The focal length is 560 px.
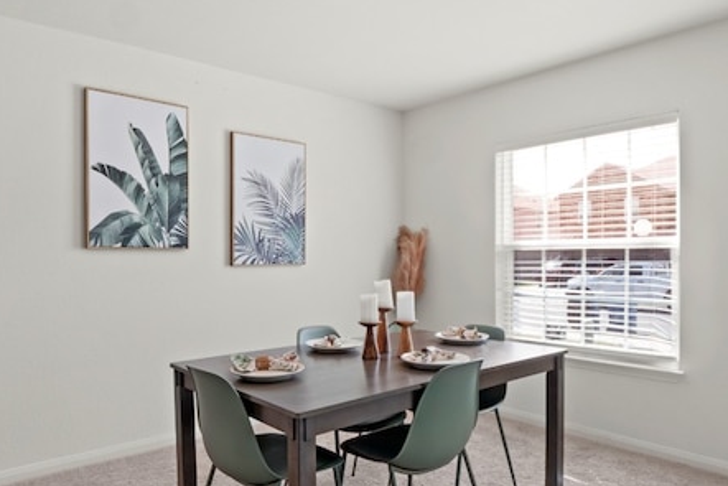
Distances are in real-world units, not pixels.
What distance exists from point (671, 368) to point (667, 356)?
7 centimetres

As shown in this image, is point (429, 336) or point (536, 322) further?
point (536, 322)

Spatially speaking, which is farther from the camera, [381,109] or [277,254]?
[381,109]

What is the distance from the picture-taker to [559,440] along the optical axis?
8.97ft

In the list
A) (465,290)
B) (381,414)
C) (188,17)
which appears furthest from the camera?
(465,290)

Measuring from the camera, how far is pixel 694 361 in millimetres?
3395

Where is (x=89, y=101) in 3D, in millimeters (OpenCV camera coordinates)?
(-1625, -839, 3272)

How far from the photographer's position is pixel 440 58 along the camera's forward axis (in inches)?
151

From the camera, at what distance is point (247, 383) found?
6.76 feet

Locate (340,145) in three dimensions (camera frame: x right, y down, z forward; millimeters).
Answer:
(-204, -808, 4703)

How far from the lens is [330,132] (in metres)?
4.63

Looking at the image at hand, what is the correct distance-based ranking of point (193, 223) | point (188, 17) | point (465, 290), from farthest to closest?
point (465, 290), point (193, 223), point (188, 17)

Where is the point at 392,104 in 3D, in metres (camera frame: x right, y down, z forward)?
(0.24, -1.21, 4.96)

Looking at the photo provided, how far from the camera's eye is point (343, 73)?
4102 mm

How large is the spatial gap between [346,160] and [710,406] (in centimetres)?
303

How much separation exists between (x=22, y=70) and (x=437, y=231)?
3.24 m

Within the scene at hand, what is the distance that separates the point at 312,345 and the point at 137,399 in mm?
1497

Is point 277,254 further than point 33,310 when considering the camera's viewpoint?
Yes

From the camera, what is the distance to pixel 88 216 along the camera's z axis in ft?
10.7

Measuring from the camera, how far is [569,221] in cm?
408

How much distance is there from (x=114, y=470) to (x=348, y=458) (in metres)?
1.36

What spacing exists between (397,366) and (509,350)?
70 centimetres

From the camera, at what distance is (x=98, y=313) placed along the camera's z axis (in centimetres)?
333
